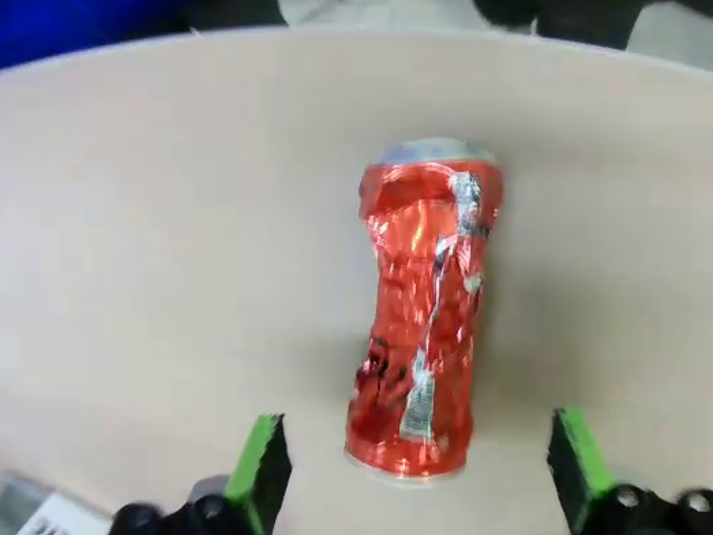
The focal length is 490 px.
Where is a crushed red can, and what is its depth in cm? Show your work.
Position in the image: (423, 322)
Opposite edges: (398, 477), (436, 149)
Size in pixels = sqrt((436 - 398)^2 + (477 - 149)^2) = 330 px
Actual size ≈ 12.1 cm
Depth = focal length * actual size / size in pixels = 490 * 12.1 / 330 = 18.0 cm
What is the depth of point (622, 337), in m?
0.206
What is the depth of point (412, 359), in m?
0.181
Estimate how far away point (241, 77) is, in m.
0.225
